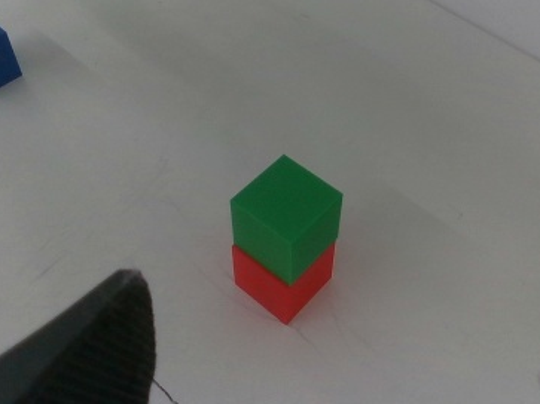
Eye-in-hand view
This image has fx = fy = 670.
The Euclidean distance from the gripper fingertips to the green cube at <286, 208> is 29.5 cm.
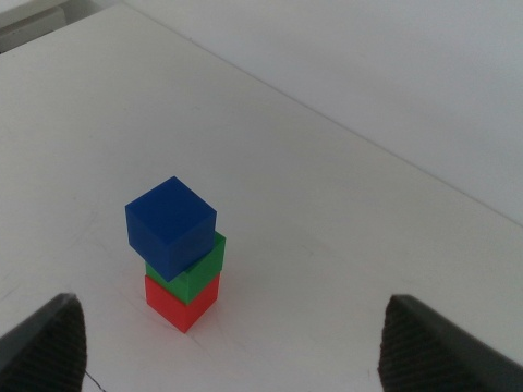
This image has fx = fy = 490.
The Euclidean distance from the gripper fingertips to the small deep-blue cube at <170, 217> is 27.1 cm.
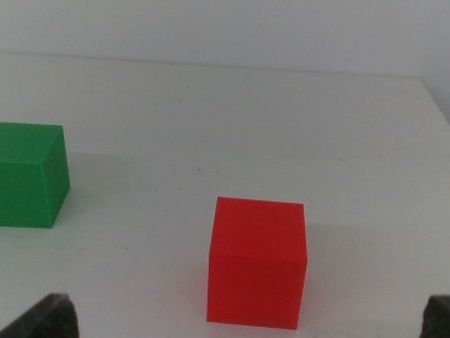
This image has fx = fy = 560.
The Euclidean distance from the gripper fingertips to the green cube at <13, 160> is 26.8 cm.
